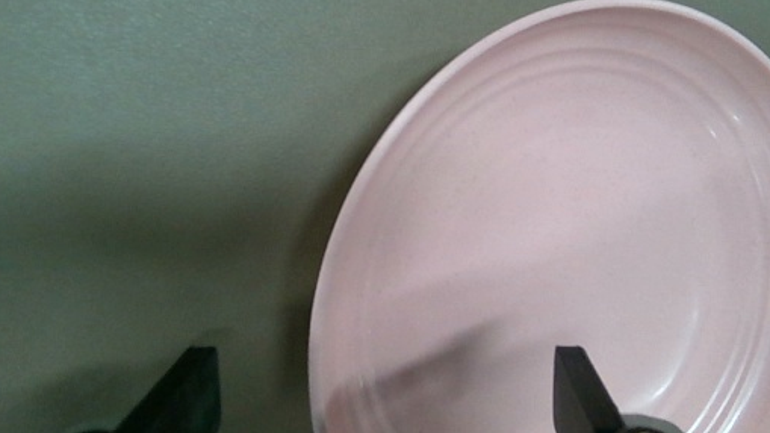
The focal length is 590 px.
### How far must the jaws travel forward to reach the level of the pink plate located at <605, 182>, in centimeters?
4.1 cm.

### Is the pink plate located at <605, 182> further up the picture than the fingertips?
Yes.

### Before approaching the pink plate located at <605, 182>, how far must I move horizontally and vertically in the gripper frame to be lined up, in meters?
Right 0.073 m, then up 0.044 m.

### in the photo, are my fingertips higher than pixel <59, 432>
Yes.

